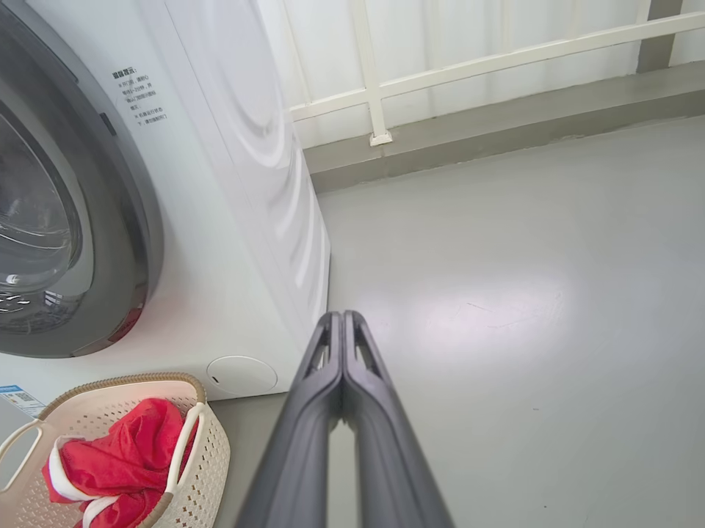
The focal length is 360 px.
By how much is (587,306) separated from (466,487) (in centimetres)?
39.2

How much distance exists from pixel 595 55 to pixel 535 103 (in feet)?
0.803

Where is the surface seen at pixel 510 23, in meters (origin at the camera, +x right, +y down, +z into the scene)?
(0.478, -0.737, 1.182)

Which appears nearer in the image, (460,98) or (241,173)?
(241,173)

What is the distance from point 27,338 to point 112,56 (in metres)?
0.404

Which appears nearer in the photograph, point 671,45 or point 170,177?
point 170,177

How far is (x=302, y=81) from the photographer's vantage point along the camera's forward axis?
1260 millimetres

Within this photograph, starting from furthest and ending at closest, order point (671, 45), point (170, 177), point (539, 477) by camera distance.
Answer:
point (671, 45) → point (539, 477) → point (170, 177)

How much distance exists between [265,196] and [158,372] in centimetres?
31.7

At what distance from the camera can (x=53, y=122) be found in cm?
29.1

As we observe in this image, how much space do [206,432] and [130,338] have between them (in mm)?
179

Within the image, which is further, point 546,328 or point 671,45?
point 671,45

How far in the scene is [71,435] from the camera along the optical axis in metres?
0.533

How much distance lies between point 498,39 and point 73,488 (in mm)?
1511

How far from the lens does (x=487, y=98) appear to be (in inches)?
54.16

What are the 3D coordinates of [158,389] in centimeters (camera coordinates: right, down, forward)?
(-30.4, 19.5, 53.1)

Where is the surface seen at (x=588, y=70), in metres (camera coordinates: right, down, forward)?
(0.797, -0.657, 1.309)

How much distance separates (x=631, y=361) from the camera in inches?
21.66

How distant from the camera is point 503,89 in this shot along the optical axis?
135.6cm

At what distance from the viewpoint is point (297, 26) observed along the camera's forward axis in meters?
1.183

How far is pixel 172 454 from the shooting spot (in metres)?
0.454

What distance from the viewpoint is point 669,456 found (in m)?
0.436

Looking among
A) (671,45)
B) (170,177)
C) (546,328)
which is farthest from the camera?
(671,45)
